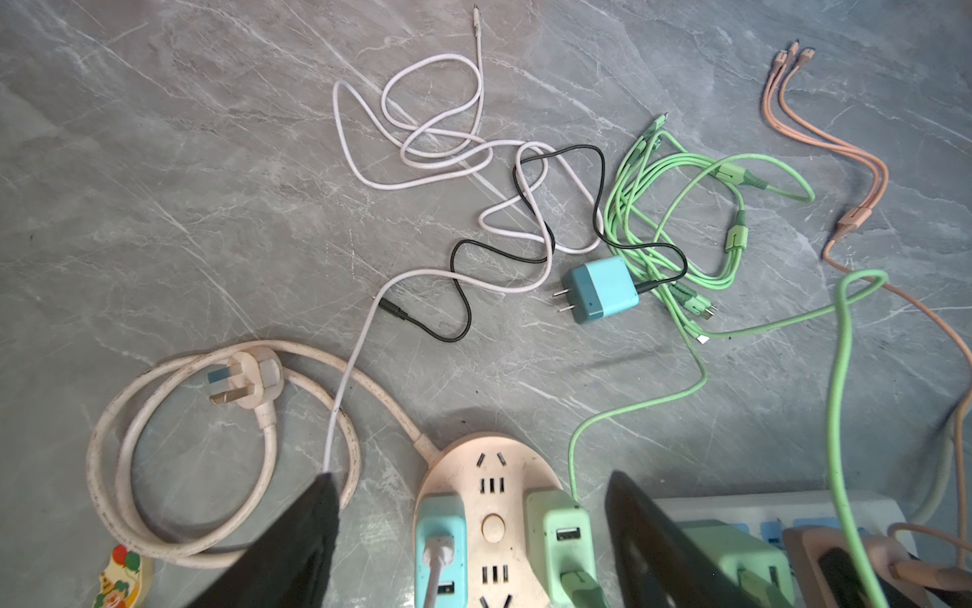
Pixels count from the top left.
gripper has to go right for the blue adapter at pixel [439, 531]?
no
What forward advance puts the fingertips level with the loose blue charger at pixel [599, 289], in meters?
0.171 m
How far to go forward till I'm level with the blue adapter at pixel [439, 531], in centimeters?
4.0 cm
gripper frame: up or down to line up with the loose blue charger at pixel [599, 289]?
down
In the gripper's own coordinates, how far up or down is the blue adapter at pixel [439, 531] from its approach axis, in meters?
0.083 m down
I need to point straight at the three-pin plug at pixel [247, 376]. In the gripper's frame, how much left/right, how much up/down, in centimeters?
14.4 cm to the left, then 5.4 cm down
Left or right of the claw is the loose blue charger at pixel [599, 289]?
right
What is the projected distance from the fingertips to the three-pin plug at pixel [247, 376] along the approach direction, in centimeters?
11.6 cm
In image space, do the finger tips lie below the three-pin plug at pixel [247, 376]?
yes
